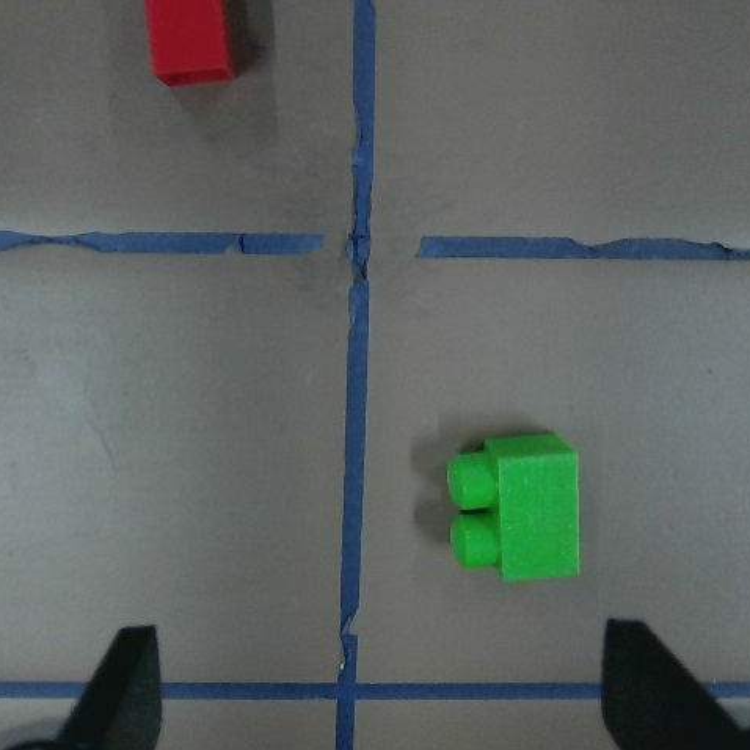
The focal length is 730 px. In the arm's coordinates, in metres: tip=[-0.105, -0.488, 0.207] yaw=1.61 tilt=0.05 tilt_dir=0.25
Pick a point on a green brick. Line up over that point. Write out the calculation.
Green brick: pixel (532, 506)
Spot straight below the gripper: (343, 426)
Error right in the picture ≈ 0.087 m
Error up in the picture ≈ -0.032 m
Picture right, in the arm's axes = (cos(yaw), sin(yaw)) = (cos(1.61), sin(1.61)) = (-0.039, 0.999)
Picture up, in the arm's axes = (-sin(yaw), cos(yaw)) = (-0.999, -0.039)
Move = error right × picture right + error up × picture up = 0.087 × (-0.039, 0.999) + (-0.032) × (-0.999, -0.039) = (0.029, 0.088) m
New position = tip + move = (-0.105, -0.488) + (0.029, 0.088) = (-0.076, -0.400) m
Distance to move = √(0.029² + 0.088²) = 0.093 m
Already lined up (within 0.02 m)? 0.093 ≥ 0.02, so no
